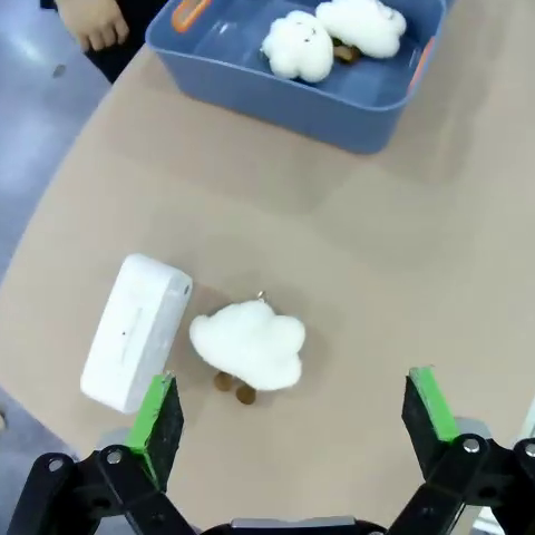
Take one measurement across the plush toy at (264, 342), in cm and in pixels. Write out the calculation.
Physical span ≈ 8.7 cm
Edges: (211, 365), (304, 326)
Apparent span = √((304 − 211)² + (365 − 326)²) = 101 px
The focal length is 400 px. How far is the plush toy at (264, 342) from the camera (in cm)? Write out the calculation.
Depth = focal length × physical span ÷ apparent span = 400 × 8.7 ÷ 101 = 34.5 cm
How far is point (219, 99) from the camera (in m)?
0.405
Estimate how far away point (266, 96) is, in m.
0.354
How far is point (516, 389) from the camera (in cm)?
34.4
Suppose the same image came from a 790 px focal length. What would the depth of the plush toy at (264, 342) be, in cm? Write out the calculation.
Depth = focal length × physical span ÷ apparent span = 790 × 8.7 ÷ 101 = 68.0 cm
